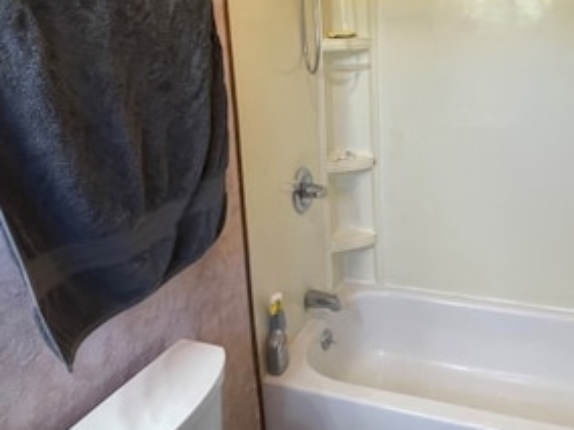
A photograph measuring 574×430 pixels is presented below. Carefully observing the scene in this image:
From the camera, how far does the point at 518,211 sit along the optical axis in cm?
201

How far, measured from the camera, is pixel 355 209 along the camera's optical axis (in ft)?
7.70

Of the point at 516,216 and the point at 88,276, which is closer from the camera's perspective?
the point at 88,276

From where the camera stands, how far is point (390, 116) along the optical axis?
214 centimetres

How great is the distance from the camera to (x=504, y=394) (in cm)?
213

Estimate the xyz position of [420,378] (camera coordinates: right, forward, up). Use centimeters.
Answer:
(57, 227, -66)

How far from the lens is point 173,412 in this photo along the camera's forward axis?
117cm

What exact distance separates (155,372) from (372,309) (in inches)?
49.6

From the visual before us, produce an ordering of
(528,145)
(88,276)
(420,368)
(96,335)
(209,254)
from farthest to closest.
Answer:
1. (420,368)
2. (528,145)
3. (209,254)
4. (96,335)
5. (88,276)

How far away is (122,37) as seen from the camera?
1053 millimetres

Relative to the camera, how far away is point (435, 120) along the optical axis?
206 centimetres

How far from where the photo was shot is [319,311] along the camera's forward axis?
7.06ft

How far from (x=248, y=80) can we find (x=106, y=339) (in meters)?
0.80

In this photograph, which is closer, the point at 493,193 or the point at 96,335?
the point at 96,335

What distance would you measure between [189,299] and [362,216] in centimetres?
105

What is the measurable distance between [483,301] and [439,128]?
744 mm

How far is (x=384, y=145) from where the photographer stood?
7.22 feet

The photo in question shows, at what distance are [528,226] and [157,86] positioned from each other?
1.52 m

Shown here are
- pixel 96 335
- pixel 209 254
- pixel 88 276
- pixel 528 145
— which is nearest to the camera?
pixel 88 276

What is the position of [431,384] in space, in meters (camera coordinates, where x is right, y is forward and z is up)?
(0.60, 2.23, -0.68)

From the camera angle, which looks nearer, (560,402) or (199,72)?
(199,72)

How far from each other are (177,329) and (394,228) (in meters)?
1.13

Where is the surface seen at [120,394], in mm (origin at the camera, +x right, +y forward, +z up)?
(-325, 1233, -357)
